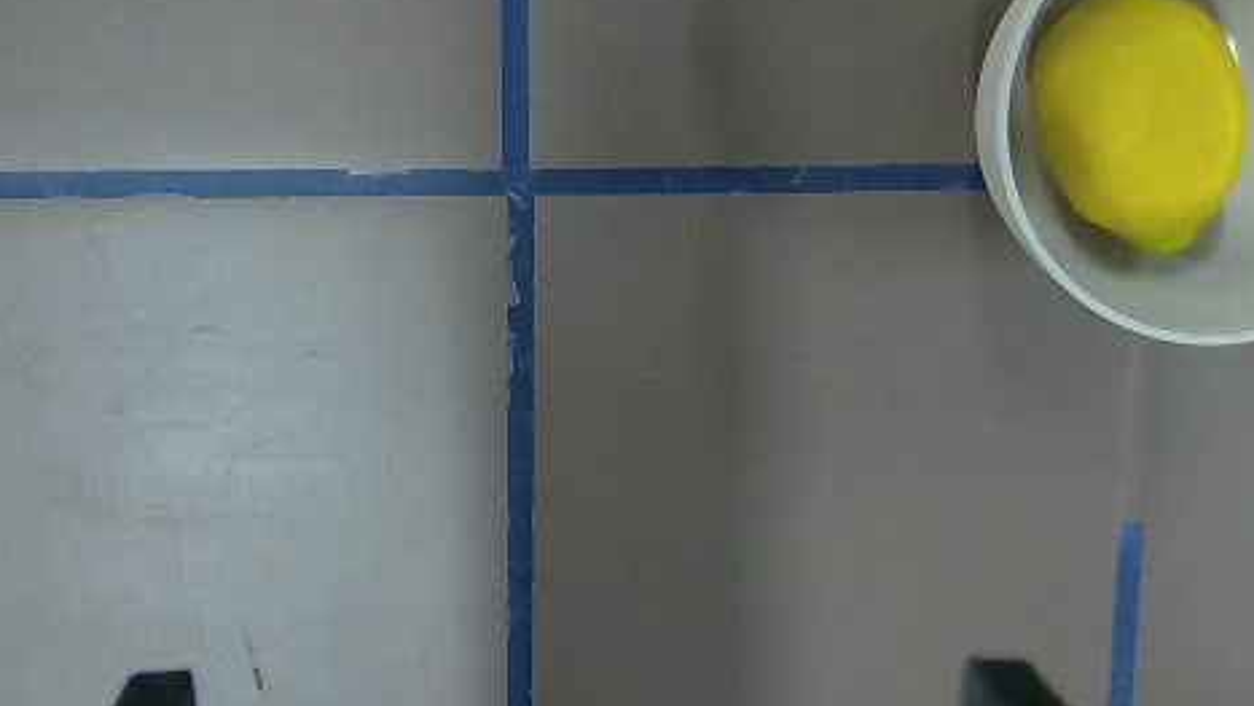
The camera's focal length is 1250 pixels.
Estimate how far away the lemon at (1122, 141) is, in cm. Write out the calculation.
Real span ~ 7.7 cm
Endpoints: (1079, 218), (1196, 10)
Span in the image = sqrt((1196 - 1079)**2 + (218 - 10)**2) = 239 px
Depth = focal length * real span / span in the image = 1250 * 7.7 / 239 = 40.3 cm
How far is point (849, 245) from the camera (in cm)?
46.7
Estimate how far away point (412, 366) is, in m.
0.470
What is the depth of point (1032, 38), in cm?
45.2
